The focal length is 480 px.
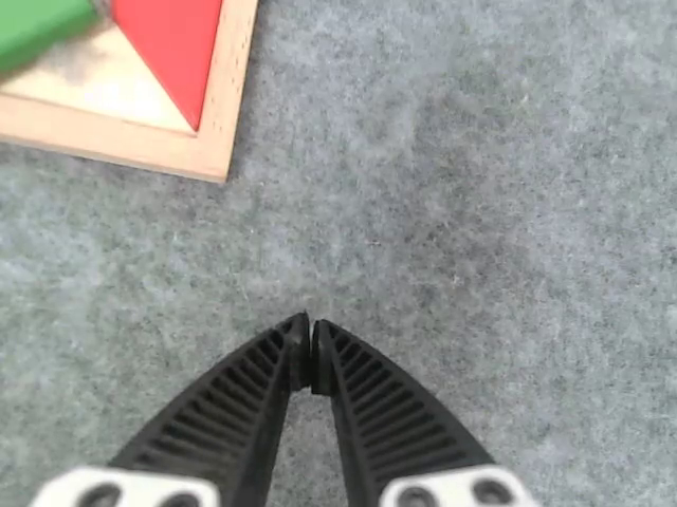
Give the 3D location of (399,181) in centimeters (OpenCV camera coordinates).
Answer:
(1.6, -2.3, 15.2)

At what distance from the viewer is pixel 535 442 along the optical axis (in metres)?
0.158

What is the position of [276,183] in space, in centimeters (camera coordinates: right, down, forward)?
(-2.1, -2.1, 14.1)

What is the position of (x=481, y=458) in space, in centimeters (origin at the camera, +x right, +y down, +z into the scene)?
(2.3, 3.5, 8.2)

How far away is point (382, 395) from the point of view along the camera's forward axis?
3.95 inches

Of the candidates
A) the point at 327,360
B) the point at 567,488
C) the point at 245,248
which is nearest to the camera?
the point at 327,360

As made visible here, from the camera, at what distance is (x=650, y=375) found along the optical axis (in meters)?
0.172

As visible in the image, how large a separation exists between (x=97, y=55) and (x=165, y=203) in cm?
4.2

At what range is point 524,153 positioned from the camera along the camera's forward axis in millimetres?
165

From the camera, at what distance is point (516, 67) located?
0.167 metres

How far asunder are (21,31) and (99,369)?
85 millimetres

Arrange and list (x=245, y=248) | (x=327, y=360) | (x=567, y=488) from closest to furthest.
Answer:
(x=327, y=360) < (x=245, y=248) < (x=567, y=488)

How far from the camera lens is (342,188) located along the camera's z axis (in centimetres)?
14.6

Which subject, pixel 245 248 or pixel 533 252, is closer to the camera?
pixel 245 248

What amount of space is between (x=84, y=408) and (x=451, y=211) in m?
0.119

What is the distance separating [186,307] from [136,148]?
0.144ft

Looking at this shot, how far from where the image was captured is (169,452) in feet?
0.272

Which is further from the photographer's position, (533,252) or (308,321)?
(533,252)

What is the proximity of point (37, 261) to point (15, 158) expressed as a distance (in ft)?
0.089

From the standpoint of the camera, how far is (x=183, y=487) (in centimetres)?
7.0

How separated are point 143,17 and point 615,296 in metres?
0.174

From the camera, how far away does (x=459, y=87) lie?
0.526ft

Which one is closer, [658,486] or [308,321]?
[308,321]
